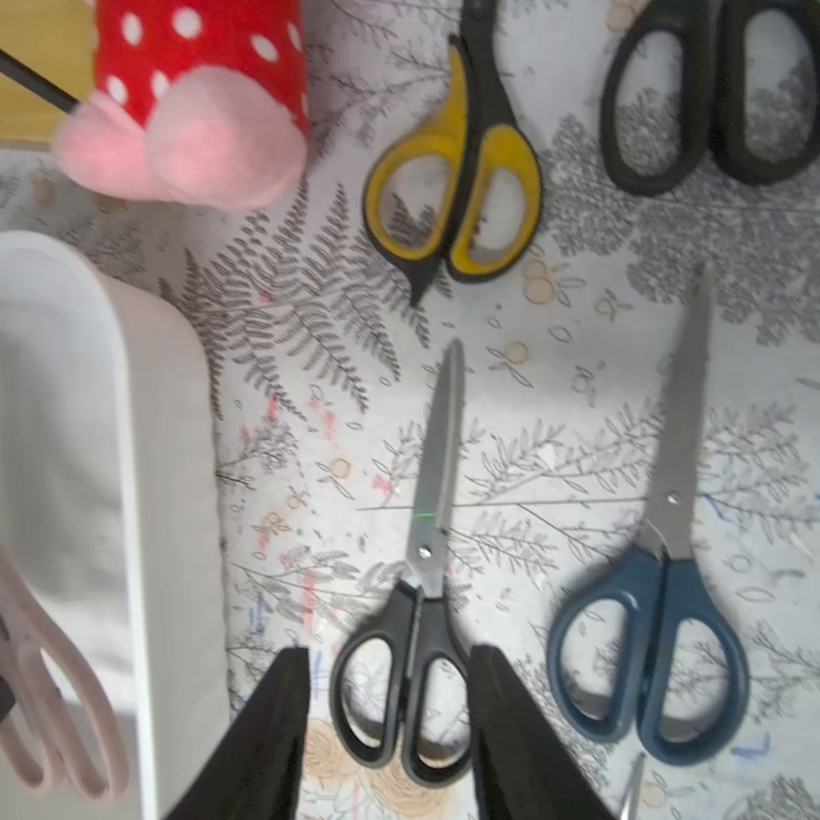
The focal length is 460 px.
[request] If I exchange the positions of the blue scissors near (651,582) and the pale pink scissors near (14,627), which way does the blue scissors near (651,582) travel in this photo, right or left?
[reply] Left.
[request] Which direction, right or left, would you tug the black-handled scissors near (711,124) to get it nearer the middle of the image?
[reply] Left.
[request] Seen from the wrist camera, if the arm fetches the pale pink scissors near (14,627) and brings it back to the gripper's starting point, is the trip back a move to the left?
[reply] No.
[request] Dragging the black-handled scissors near (711,124) to the left in the image: away from the centre or toward the centre?
[reply] Toward the centre.
[request] A hand reaching in from which edge of the photo is more likely to knock the blue scissors near (651,582), right or left?
[reply] Right.
